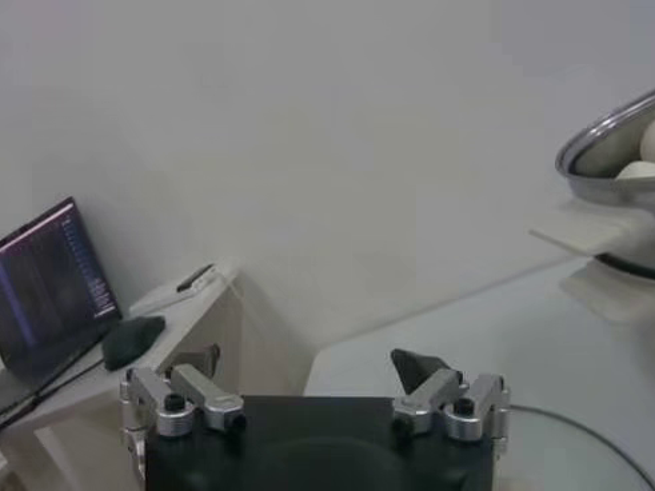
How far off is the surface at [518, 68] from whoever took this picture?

62.9cm

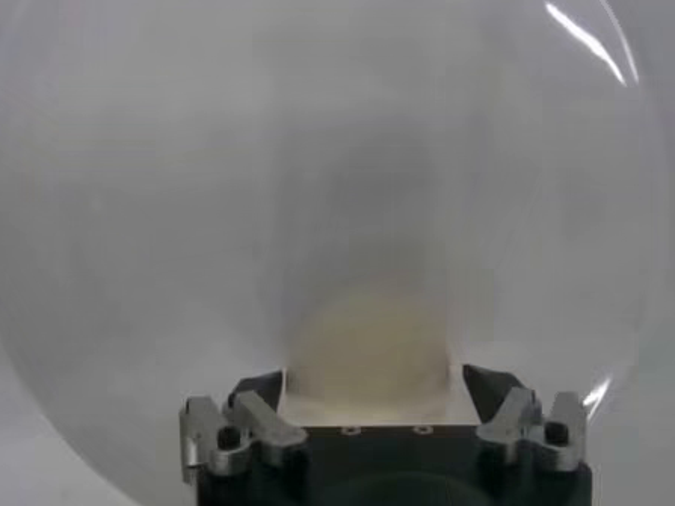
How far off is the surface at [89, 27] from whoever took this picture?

21.4cm

